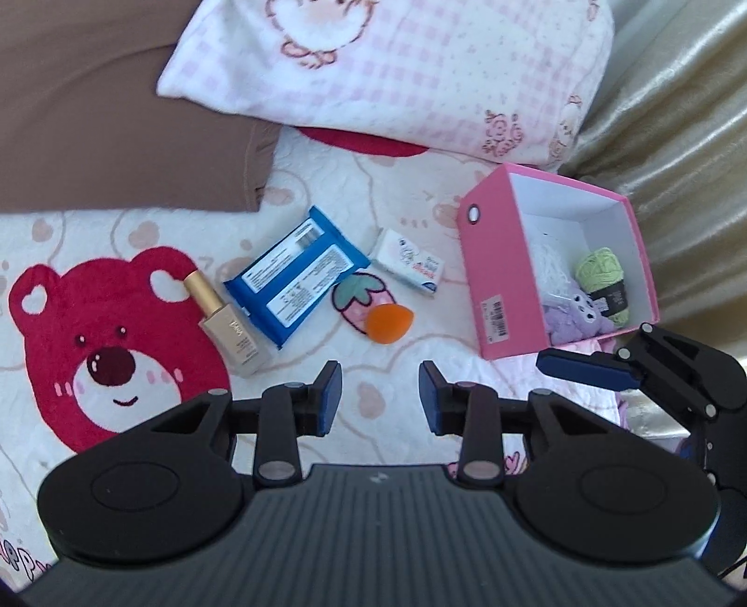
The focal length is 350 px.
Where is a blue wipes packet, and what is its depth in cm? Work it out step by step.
Position in the image: (294, 275)
Edges: (249, 318), (340, 232)
Span in pixels = sqrt((340 - 249)^2 + (318 - 232)^2) = 125 px
True span: about 12.6 cm
Depth = focal length * true span / span in pixels = 350 * 12.6 / 125 = 35.3 cm
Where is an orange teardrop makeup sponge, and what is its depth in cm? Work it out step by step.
Position in the image: (388, 321)
Edges: (378, 342), (397, 303)
Span in pixels = sqrt((397 - 378)^2 + (342 - 303)^2) = 43 px
True span: about 4.4 cm
Depth = focal length * true span / span in pixels = 350 * 4.4 / 43 = 35.8 cm
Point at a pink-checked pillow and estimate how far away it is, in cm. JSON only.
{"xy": [420, 79], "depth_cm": 34.2}
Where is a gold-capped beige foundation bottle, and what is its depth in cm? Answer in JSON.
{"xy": [229, 321], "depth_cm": 29.4}
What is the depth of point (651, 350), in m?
0.152
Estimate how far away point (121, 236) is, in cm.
28.7
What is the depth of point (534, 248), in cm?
45.2
